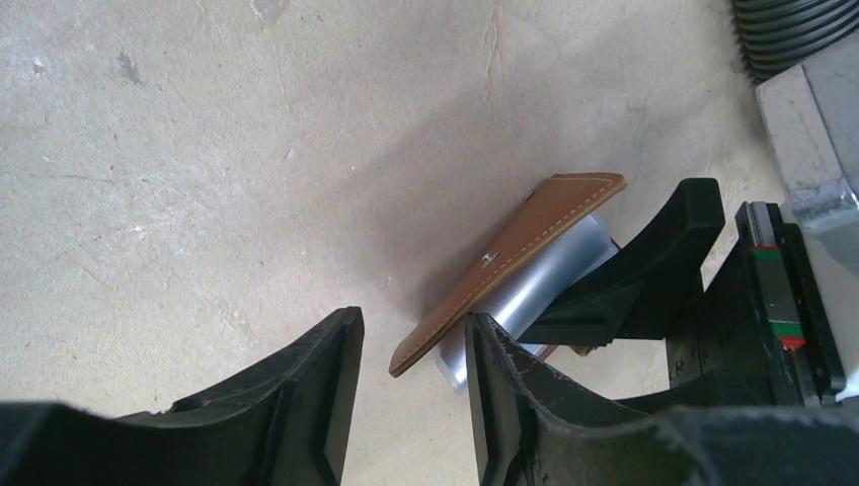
* **range to the black corrugated hose from gripper tips (centimeters):** 21.8
